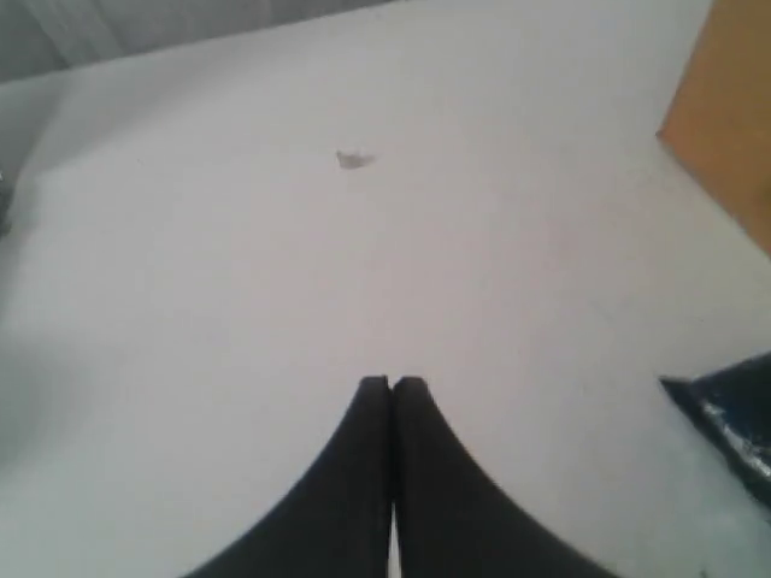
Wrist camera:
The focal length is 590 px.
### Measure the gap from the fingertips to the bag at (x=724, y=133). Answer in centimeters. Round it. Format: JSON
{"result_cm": 28}

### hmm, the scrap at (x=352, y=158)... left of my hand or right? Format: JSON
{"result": "left"}

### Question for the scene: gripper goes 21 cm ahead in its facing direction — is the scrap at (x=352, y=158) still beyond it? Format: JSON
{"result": true}

